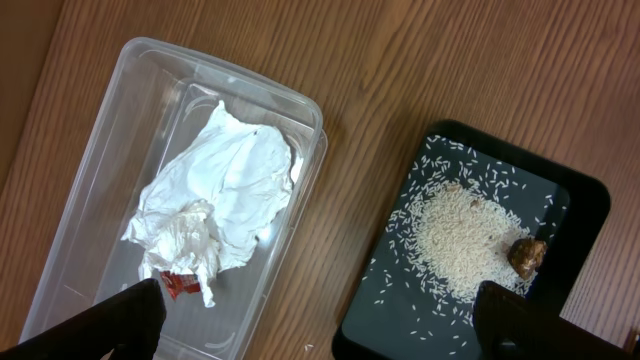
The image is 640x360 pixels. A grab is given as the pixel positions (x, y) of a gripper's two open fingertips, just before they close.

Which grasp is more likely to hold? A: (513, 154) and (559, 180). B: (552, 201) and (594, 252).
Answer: B

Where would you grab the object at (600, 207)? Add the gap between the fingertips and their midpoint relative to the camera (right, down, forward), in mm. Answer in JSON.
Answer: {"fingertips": [[529, 185], [568, 159]], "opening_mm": 48, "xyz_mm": [243, -7, 338]}

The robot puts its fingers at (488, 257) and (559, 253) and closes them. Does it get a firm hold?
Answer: No

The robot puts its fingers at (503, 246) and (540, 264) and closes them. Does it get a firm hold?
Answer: Yes

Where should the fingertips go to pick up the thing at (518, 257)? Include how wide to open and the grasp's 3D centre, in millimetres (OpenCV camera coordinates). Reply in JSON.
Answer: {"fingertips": [[496, 275], [551, 236]], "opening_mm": 70, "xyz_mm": [220, 82, 342]}

